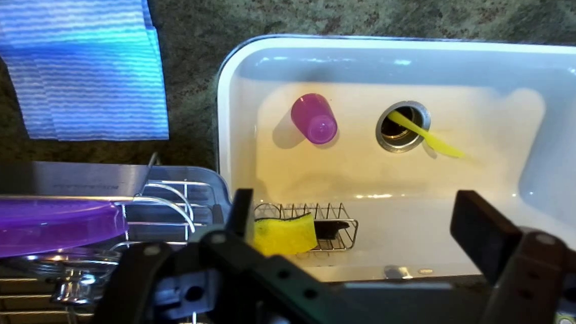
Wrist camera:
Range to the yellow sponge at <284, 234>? Roughly 62.5 centimetres.
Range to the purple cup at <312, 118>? Roughly 62.5 centimetres.
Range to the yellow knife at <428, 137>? Roughly 76.5 centimetres.
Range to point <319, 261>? Roughly 66.7 centimetres.
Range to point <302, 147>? Roughly 73.9 centimetres.
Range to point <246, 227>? Roughly 12.7 centimetres.
